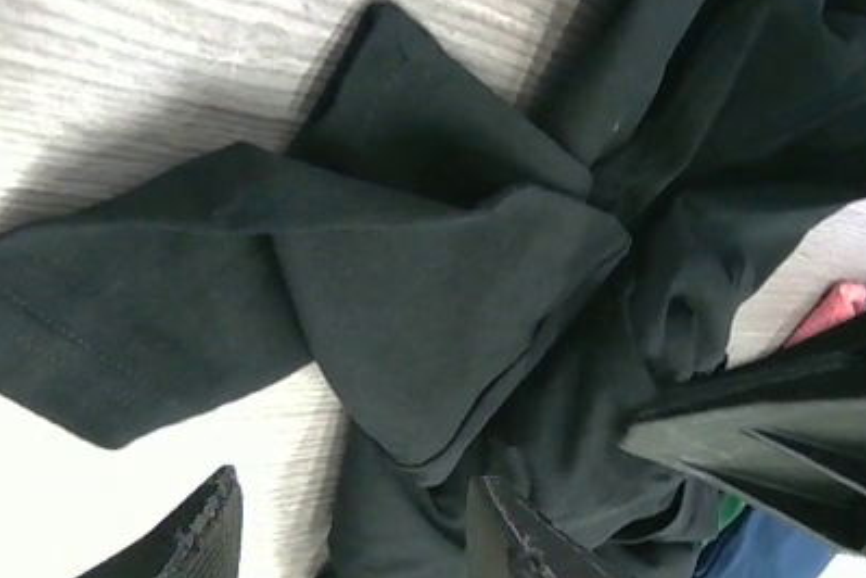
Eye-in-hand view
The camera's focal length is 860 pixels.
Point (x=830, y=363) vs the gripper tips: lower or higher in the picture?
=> higher
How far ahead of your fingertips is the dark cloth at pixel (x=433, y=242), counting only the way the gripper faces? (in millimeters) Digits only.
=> 87
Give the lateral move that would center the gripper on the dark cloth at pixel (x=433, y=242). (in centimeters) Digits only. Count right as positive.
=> 1.8
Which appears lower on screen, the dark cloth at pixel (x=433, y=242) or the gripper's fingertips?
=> the gripper's fingertips
